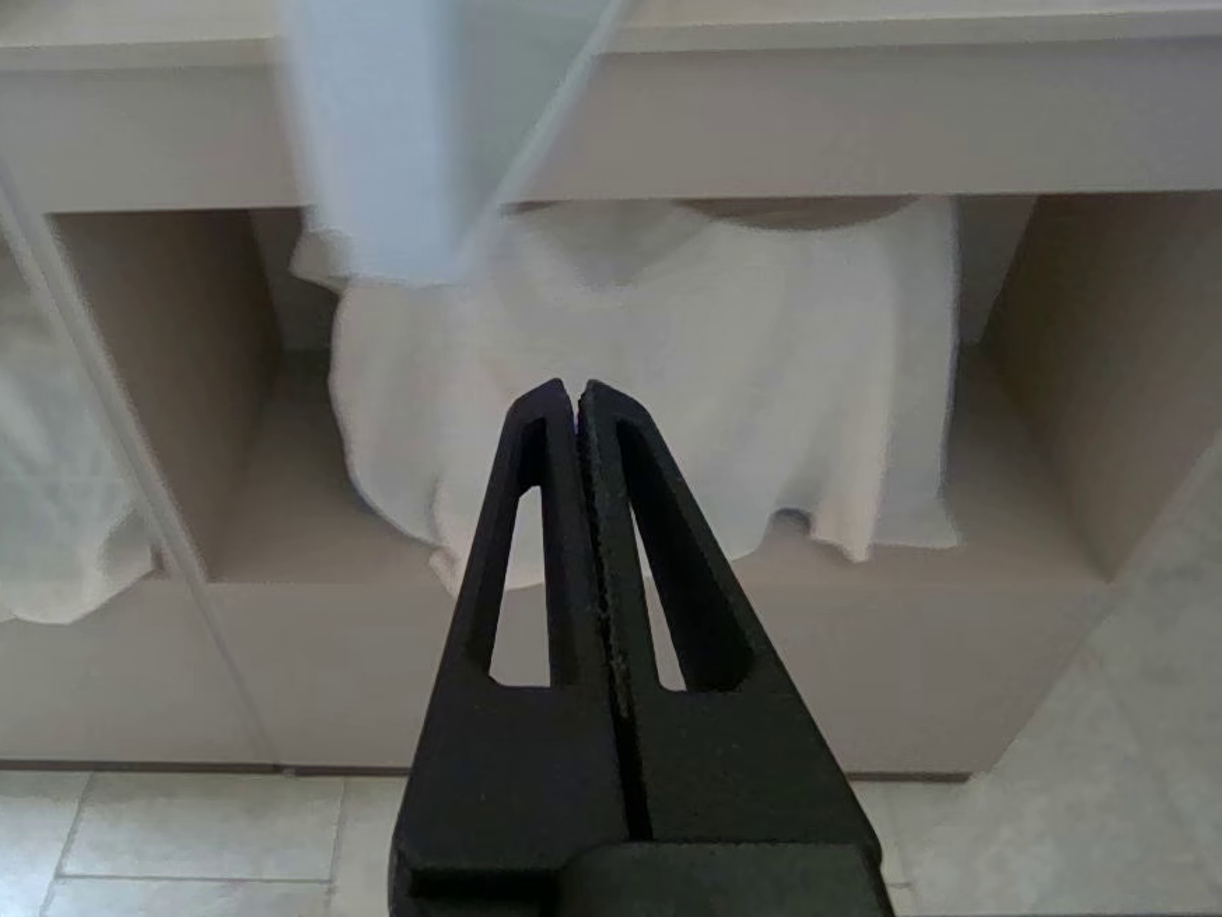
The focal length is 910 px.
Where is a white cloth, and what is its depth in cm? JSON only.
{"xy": [773, 333], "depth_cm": 71.2}
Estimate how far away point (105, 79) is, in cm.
50.2
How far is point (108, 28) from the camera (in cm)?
49.2
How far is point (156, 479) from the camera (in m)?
0.747
